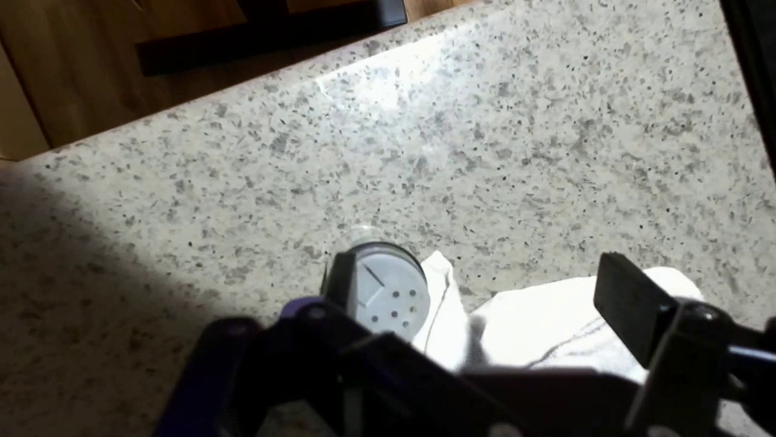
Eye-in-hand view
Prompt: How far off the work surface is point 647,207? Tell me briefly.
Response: Its height is 0 mm.

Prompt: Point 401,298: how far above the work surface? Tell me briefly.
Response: Its height is 31 mm.

